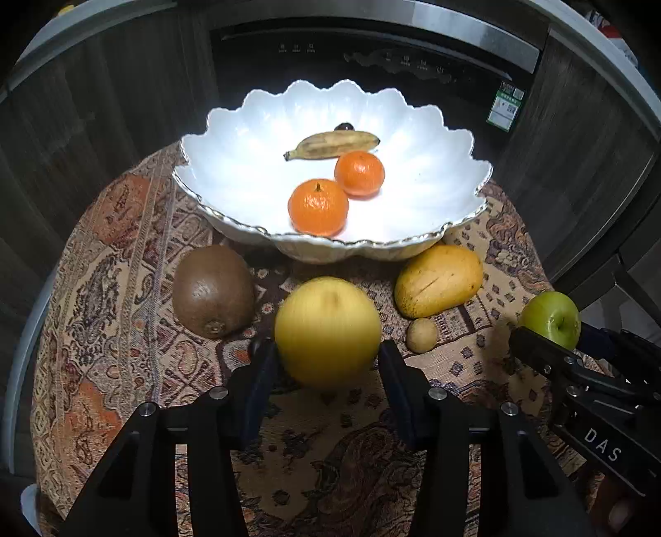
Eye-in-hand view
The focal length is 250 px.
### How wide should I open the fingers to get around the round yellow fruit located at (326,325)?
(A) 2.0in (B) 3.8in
(A)

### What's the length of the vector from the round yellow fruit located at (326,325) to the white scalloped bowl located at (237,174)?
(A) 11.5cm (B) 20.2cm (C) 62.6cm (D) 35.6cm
(B)

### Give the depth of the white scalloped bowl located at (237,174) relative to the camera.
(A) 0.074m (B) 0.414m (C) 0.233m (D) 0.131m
(C)

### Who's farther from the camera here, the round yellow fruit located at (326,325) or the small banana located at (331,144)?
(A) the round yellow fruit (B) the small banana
(B)

